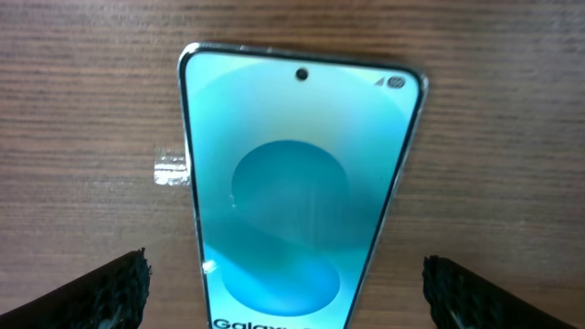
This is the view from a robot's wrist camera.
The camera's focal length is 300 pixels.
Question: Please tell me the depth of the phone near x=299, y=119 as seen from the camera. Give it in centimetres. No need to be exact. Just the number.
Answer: 9

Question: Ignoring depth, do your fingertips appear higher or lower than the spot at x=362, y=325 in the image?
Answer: higher

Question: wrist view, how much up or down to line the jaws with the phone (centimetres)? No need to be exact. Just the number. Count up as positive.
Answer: +4

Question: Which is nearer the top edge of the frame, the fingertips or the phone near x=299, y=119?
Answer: the phone near x=299, y=119

